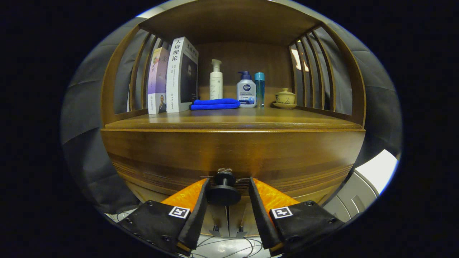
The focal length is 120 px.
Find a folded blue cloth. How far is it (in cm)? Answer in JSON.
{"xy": [214, 104], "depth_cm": 30.3}
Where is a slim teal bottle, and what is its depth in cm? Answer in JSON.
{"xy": [259, 90], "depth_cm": 35.3}
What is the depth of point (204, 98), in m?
0.45
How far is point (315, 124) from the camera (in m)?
0.13
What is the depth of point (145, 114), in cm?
27.1
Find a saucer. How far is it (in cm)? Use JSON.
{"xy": [285, 106], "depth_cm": 35.0}
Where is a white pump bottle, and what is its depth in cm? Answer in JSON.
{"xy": [215, 80], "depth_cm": 33.9}
